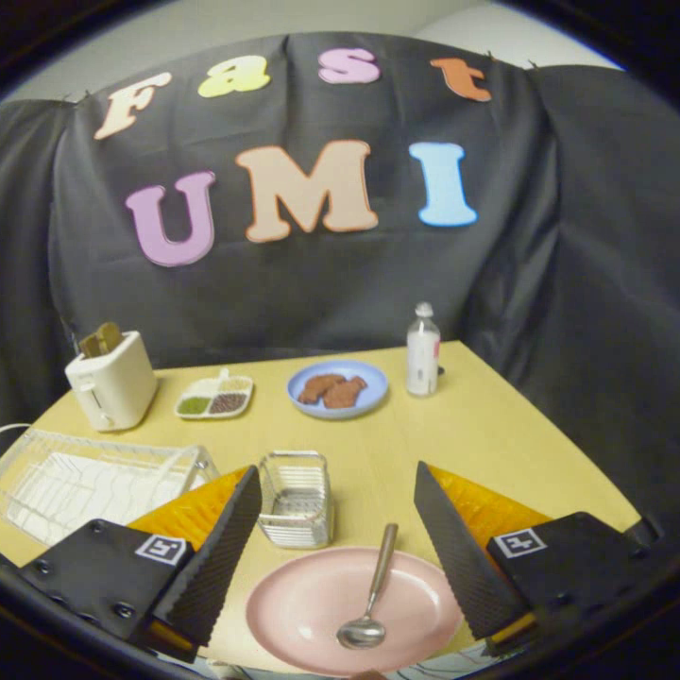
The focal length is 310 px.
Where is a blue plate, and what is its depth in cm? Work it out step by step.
Location: (352, 369)
Endpoints: (287, 389), (387, 389)
Span in the image = 387 - 287 = 100 px
Real span ~ 20.6 cm
Depth = focal length * real span / span in the image = 310 * 20.6 / 100 = 63.9 cm
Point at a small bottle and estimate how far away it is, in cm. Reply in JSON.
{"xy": [423, 331], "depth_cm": 53.8}
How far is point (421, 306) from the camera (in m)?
0.546
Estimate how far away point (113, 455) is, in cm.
45.1
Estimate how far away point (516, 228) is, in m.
0.758
